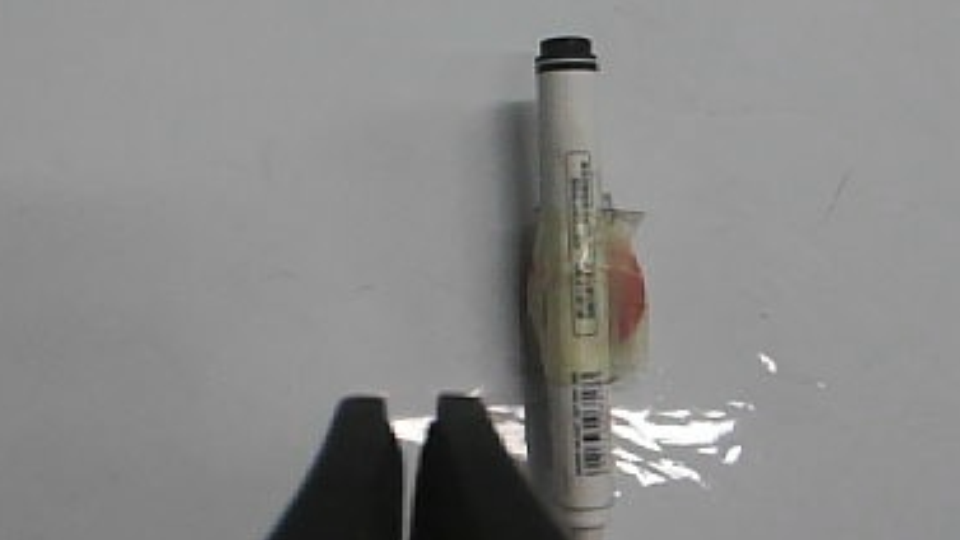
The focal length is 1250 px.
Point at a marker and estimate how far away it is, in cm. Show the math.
Pixel: (571, 271)
Endpoints: (530, 300), (606, 296)
Apparent size = √((606 − 530)² + (300 − 296)²) = 76 px
Actual size ≈ 1.9 cm
Distance = focal length × actual size ÷ apparent size = 1250 × 1.9 ÷ 76 = 31.2 cm
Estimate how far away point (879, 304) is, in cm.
33.6
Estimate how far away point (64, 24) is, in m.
0.322
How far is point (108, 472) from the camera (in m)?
0.307
